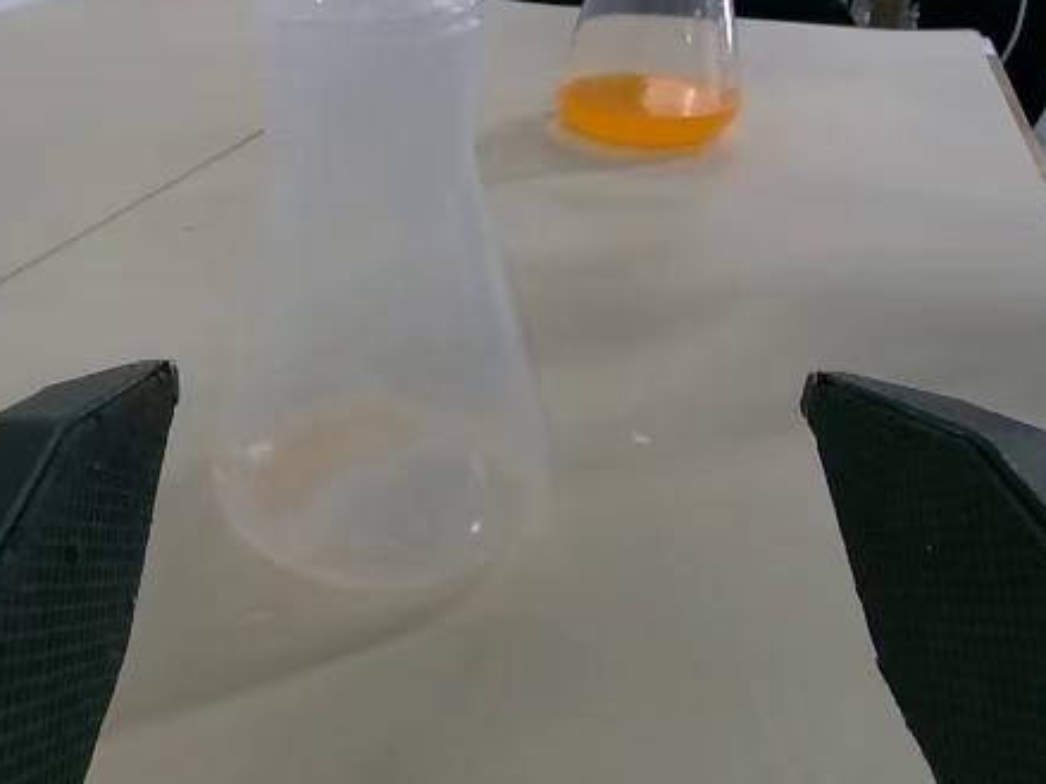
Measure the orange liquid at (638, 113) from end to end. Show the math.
Actual span ≈ 8.8 cm
Edges: (561, 113), (735, 113)
Span in the image = 735 - 561 = 174 px
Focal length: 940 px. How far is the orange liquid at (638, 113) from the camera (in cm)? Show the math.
Depth = focal length · actual span / span in the image = 940 · 8.8 / 174 = 47.5 cm
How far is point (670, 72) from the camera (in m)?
0.452
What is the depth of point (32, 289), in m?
0.365
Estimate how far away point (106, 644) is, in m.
0.079
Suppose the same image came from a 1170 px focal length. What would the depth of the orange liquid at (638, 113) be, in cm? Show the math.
Depth = focal length · actual span / span in the image = 1170 · 8.8 / 174 = 59.2 cm
